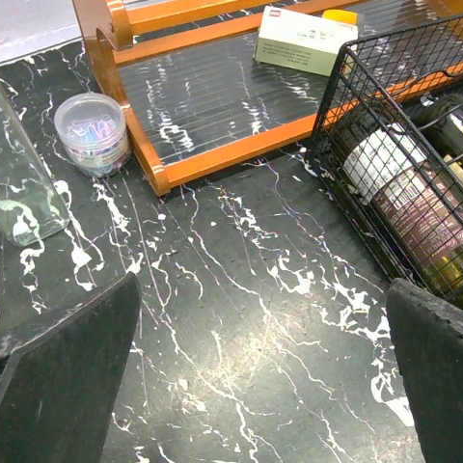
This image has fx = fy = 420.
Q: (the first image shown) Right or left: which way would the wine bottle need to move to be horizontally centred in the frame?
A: Left
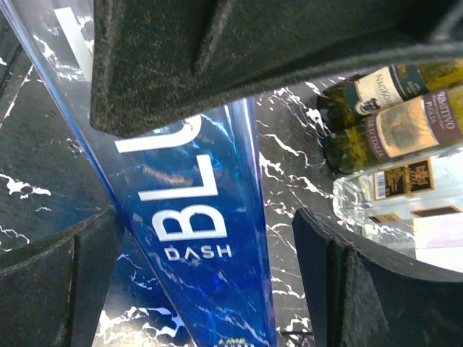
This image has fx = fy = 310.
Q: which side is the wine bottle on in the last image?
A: Right
